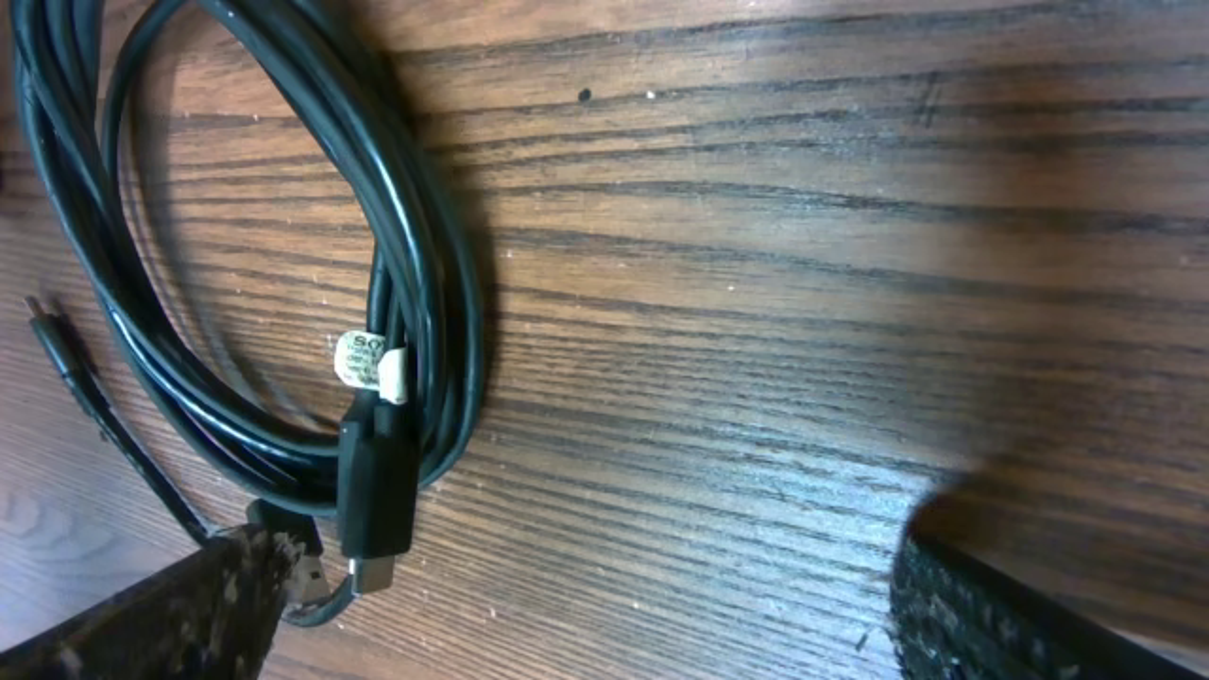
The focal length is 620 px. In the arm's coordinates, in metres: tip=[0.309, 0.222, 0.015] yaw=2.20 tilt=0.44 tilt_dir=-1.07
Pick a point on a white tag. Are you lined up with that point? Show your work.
White tag: at (363, 346)
Spot straight below the gripper: (653, 481)
Gap right in the picture ≈ -0.058 m
Gap up in the picture ≈ 0.021 m
Picture right, in the arm's axes = (cos(yaw), sin(yaw)) = (cos(2.20), sin(2.20)) = (-0.589, 0.808)
Picture up, in the arm's axes = (-sin(yaw), cos(yaw)) = (-0.808, -0.589)
Move = gap right × picture right + gap up × picture up = -0.058 × (-0.589, 0.808) + 0.021 × (-0.808, -0.589) = (0.017, -0.059) m
New position = tip + move = (0.309, 0.222) + (0.017, -0.059) = (0.326, 0.163) m
Length of the move = √(0.017² + (-0.059)²) = 0.061 m
Lined up (within 0.02 m)? 0.061 ≥ 0.02, so no
